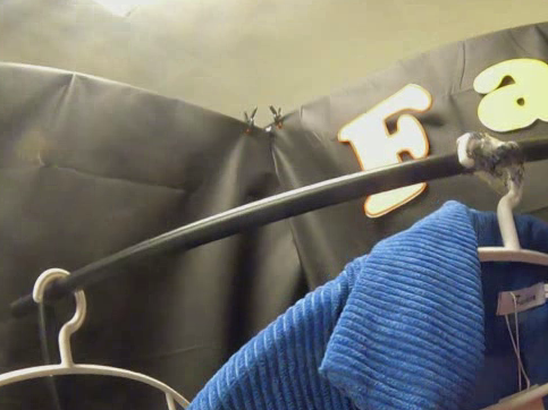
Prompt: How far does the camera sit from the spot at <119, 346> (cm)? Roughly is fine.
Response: Around 54 cm.

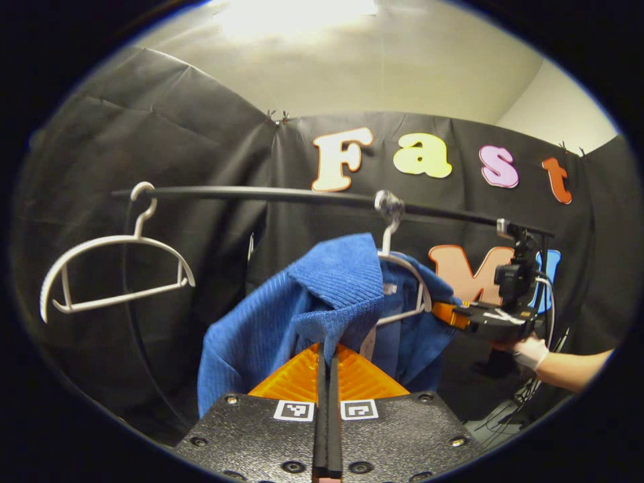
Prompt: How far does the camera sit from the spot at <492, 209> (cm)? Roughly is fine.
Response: Around 58 cm.

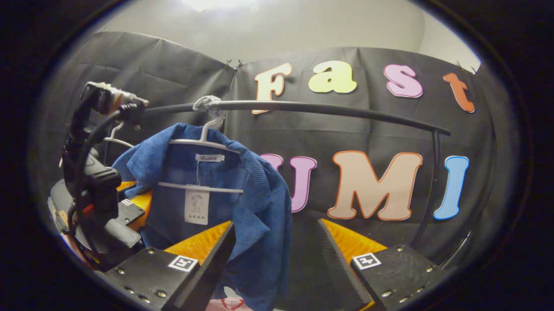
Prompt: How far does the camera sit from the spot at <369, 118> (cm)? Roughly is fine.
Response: Around 23 cm.

